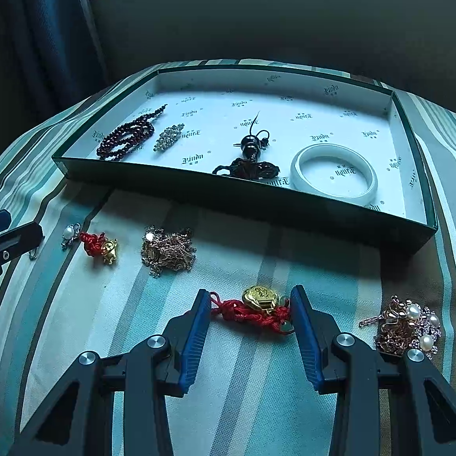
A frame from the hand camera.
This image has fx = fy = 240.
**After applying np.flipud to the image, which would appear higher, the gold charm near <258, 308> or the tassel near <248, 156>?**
the gold charm

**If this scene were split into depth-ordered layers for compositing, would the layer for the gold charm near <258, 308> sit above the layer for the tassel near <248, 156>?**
yes

